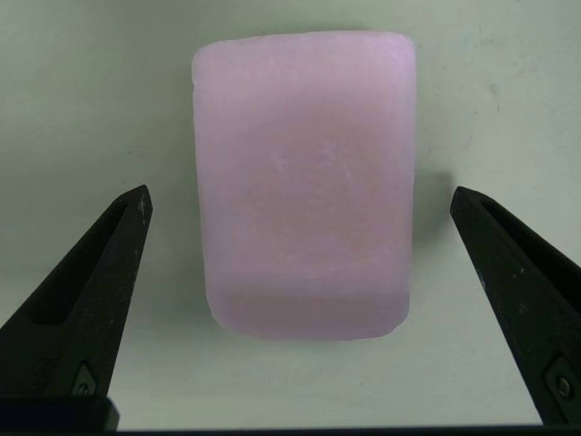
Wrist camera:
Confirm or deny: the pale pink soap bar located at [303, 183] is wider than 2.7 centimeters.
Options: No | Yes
Yes
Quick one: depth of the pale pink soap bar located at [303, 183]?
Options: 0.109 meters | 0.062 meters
0.109 meters
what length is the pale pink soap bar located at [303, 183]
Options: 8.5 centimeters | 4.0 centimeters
8.5 centimeters
